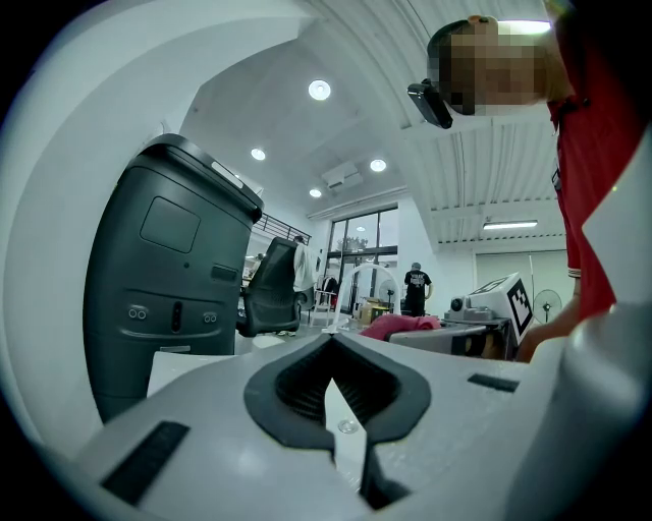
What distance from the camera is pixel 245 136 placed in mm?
3458

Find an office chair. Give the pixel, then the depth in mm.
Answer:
[273, 295], 959 mm

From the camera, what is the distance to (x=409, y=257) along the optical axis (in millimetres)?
4064

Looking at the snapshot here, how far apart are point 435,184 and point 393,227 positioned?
2.990 m

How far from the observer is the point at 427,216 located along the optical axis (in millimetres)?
2704

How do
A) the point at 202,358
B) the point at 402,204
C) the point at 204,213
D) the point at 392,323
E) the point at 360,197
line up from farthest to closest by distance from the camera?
1. the point at 360,197
2. the point at 402,204
3. the point at 204,213
4. the point at 202,358
5. the point at 392,323

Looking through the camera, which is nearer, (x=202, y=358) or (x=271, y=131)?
(x=202, y=358)

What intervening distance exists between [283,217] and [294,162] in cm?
234.5

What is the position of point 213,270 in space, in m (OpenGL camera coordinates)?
(-0.381, -0.039, -0.448)

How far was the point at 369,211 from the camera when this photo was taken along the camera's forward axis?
5.612 meters

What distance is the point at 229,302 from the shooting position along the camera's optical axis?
519mm

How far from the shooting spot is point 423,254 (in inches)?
151.12

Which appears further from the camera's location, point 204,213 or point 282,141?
point 282,141

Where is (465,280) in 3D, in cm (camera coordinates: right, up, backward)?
(343.3, -54.4, -306.0)

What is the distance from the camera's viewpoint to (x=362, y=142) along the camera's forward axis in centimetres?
326.5

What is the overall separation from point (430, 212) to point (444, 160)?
1179 millimetres

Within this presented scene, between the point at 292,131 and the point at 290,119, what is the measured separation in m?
0.352

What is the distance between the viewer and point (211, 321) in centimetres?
43.5

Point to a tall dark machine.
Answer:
(168, 284)
